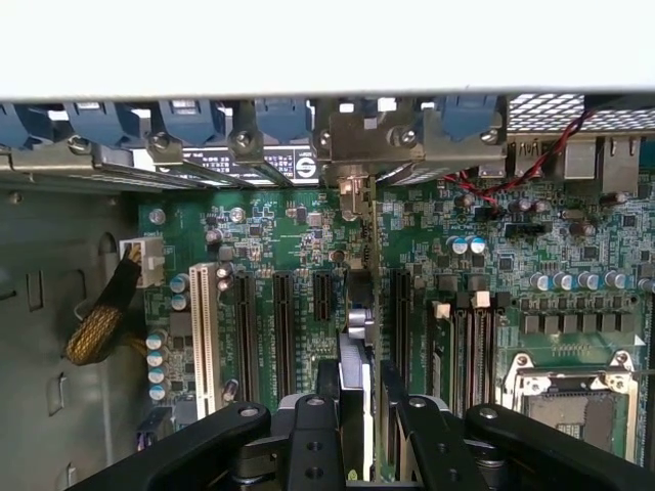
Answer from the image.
**Question:** Would you say the spot at pixel (530, 201) sits under 10 centimeters away from the camera? Answer yes or no.
**Answer:** No.

**Question:** How far back from the lens is the spot at pixel (637, 239)?
**Answer:** 21 centimeters.

**Question:** distance camera the spot at pixel (513, 369)
**Answer:** 22 centimeters.

